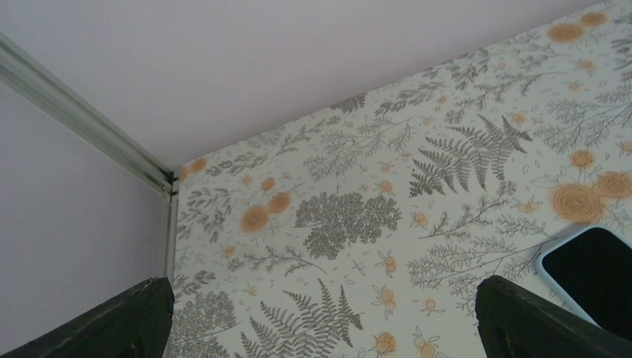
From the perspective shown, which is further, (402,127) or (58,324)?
(402,127)

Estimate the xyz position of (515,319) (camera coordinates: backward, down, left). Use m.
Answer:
(-0.075, 0.033, -0.047)

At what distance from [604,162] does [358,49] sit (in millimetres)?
313

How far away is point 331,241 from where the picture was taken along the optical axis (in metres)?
0.38

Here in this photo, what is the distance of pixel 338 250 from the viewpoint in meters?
0.37

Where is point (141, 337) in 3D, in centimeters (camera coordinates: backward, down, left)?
(-8.1, 4.0, 4.4)

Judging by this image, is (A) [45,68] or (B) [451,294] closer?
(B) [451,294]

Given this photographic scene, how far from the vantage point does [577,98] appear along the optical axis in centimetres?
38.2

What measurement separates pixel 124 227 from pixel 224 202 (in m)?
0.14

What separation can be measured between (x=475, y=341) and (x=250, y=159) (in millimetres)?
364

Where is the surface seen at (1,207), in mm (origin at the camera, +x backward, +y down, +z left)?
(-308, 28, 305)

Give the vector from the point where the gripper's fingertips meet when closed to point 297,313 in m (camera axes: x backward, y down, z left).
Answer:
(-0.254, 0.112, 0.023)

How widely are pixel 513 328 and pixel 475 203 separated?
30.4cm

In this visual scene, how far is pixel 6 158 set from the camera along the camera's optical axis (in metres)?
0.33

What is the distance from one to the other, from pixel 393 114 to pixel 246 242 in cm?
26.7

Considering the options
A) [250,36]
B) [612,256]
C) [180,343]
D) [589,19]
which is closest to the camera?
[612,256]

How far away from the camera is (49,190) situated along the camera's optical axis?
1.184ft

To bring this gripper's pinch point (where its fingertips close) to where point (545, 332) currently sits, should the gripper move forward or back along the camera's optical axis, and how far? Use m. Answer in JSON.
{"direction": "back", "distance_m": 0.029}

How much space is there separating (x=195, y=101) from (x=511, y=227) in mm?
430

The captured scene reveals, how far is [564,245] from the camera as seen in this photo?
0.29m

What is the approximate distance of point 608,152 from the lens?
1.109 ft

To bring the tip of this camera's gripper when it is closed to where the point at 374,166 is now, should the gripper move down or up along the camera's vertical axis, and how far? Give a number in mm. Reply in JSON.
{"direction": "up", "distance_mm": 49}

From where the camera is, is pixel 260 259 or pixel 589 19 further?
pixel 589 19

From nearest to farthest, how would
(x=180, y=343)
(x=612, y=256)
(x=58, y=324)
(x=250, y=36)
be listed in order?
(x=612, y=256) < (x=58, y=324) < (x=180, y=343) < (x=250, y=36)

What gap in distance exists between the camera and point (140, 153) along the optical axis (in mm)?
510

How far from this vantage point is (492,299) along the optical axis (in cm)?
8.6

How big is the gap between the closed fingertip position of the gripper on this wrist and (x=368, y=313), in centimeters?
25.9
